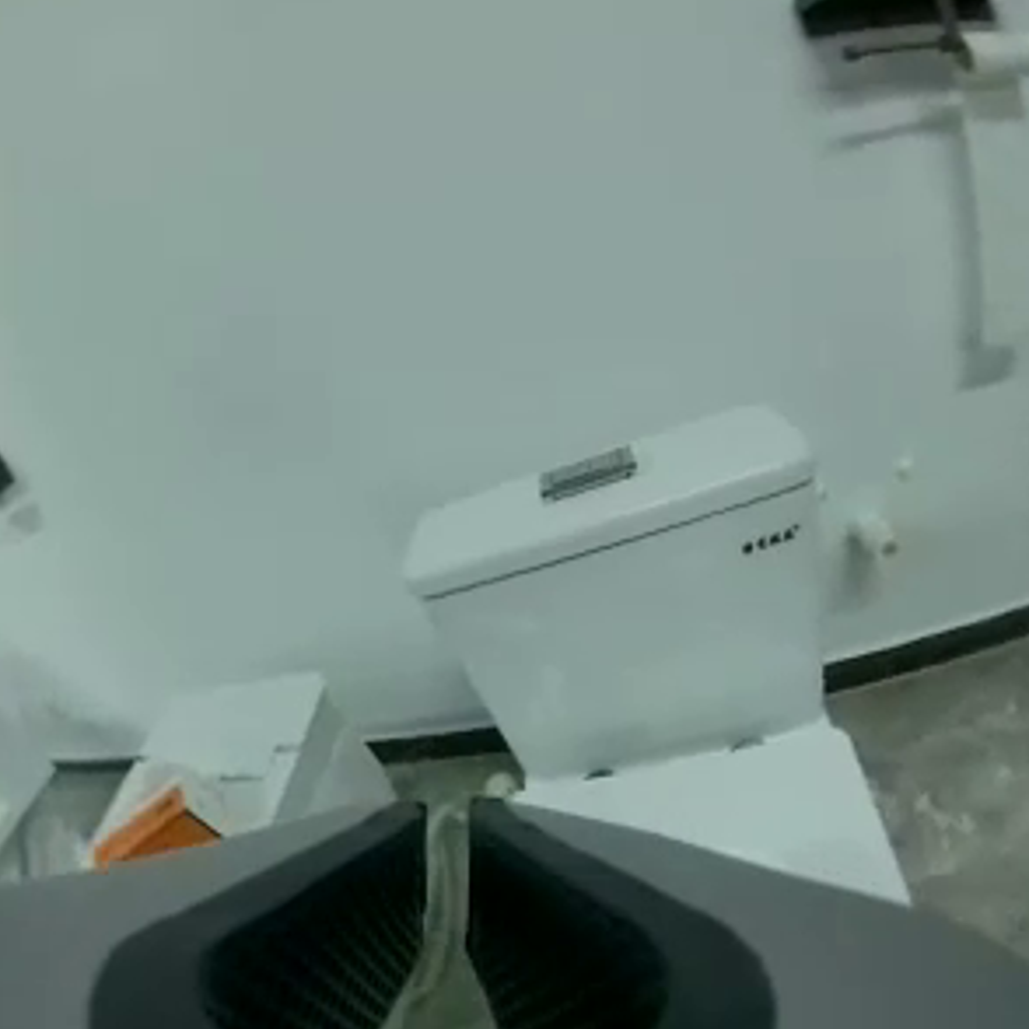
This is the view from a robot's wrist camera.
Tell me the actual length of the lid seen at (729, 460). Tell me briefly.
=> around 36.0 cm
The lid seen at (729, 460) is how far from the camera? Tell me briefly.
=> Approximately 39.6 cm.
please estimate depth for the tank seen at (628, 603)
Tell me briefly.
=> 44.8 cm from the camera.
